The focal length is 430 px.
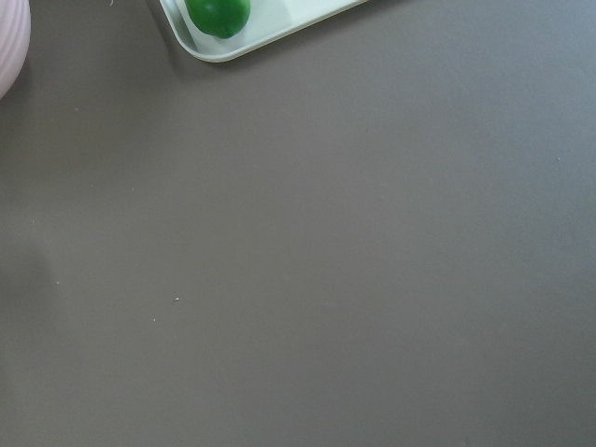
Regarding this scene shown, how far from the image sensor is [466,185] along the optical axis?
34.0 cm

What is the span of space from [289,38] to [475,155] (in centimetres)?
17.7

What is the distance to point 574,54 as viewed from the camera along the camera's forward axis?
1.171 ft

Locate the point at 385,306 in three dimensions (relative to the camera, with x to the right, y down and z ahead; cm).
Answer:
(6.5, 6.2, 32.5)

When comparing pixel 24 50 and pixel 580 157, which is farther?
pixel 580 157

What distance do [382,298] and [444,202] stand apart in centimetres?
8.8

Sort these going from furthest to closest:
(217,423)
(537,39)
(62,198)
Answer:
(537,39)
(62,198)
(217,423)

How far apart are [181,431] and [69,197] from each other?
19.6cm

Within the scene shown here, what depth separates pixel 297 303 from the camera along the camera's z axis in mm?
325

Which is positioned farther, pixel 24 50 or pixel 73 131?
pixel 73 131

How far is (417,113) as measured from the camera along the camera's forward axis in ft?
1.144

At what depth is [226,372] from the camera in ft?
1.040

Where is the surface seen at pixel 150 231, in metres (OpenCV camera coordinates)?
(-0.113, 0.006, 0.333)

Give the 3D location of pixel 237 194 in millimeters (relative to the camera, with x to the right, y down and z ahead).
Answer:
(-47, -23, 338)

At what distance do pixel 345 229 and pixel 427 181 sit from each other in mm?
75

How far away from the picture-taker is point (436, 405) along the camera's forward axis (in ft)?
1.030

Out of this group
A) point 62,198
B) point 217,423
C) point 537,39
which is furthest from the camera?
point 537,39

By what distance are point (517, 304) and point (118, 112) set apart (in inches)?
13.52

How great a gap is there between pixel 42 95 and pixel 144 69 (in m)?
0.084

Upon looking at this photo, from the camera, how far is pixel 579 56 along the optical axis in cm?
35.7

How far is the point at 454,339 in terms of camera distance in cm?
32.1

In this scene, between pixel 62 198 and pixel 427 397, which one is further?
pixel 62 198

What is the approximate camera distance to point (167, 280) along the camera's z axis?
12.89 inches
